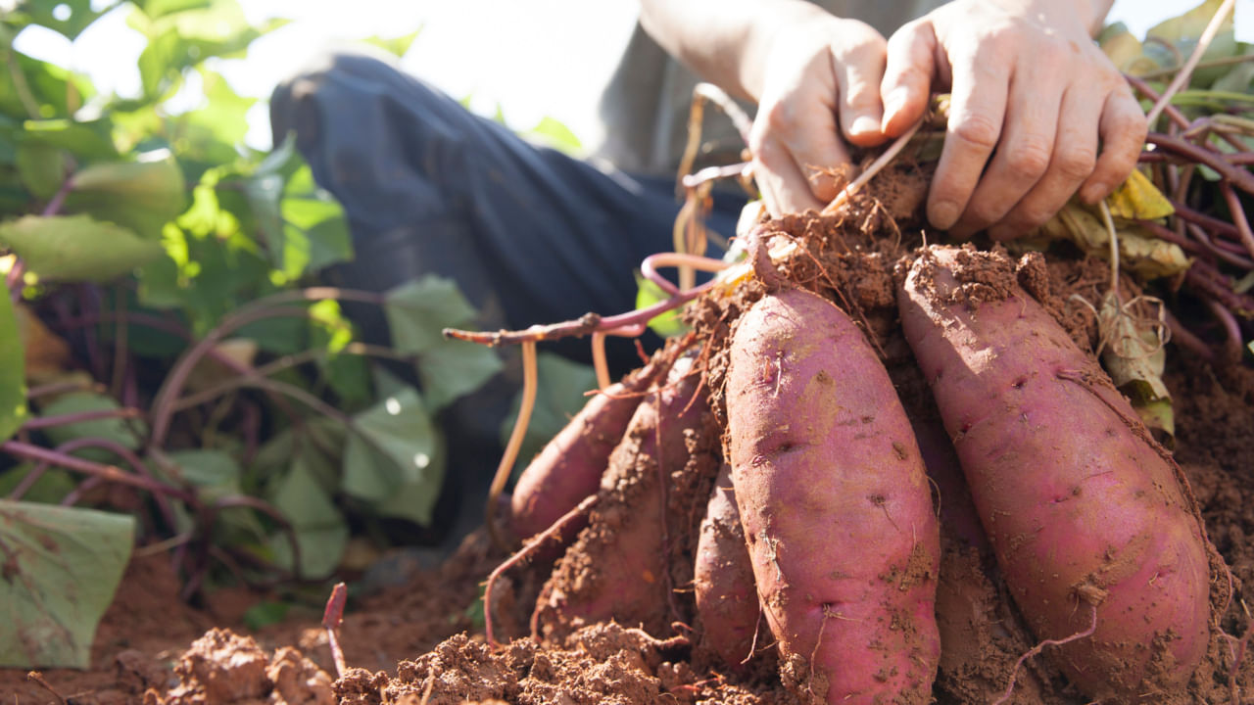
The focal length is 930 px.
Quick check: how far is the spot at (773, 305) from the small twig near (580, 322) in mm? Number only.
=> 85
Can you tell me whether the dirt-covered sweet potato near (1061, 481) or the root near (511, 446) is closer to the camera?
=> dirt-covered sweet potato
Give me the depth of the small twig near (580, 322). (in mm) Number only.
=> 386
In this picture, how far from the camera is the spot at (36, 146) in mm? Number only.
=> 552
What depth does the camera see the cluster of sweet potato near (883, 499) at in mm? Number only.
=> 317
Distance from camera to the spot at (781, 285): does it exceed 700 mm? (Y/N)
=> N
